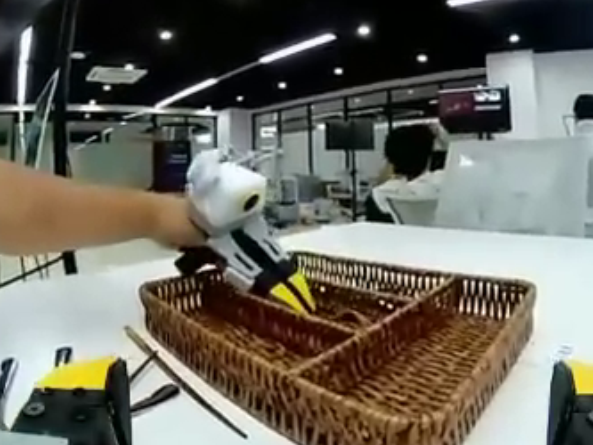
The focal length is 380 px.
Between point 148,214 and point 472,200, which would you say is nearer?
point 148,214

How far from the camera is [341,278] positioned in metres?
0.50

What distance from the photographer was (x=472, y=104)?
8.990 feet

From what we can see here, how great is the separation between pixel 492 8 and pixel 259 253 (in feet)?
14.62

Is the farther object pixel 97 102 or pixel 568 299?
pixel 97 102

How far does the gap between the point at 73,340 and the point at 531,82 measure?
539.3 cm

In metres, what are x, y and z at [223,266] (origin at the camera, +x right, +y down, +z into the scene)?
(-0.079, 0.047, 0.400)

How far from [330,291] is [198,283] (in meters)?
0.16

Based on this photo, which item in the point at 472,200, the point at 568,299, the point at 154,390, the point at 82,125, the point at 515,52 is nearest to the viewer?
the point at 154,390

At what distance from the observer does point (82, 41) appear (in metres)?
3.95

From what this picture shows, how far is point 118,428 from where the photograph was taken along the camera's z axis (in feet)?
0.27

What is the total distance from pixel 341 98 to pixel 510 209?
5257 millimetres

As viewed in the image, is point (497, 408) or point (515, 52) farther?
point (515, 52)

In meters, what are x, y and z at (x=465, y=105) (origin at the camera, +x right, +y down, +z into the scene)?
(1.399, -0.966, 2.795)

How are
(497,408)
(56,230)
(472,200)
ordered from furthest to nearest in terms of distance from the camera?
(472,200) > (56,230) > (497,408)

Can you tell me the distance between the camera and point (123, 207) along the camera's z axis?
1.274 ft

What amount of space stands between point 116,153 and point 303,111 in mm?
3084

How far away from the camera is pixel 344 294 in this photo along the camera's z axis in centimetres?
39.7

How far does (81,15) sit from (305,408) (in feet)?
15.33

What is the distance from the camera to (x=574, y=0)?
2.70m

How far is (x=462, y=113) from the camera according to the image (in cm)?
282.1

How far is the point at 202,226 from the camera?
15.61 inches

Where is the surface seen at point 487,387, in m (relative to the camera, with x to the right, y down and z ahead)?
(0.123, 0.113, 0.210)
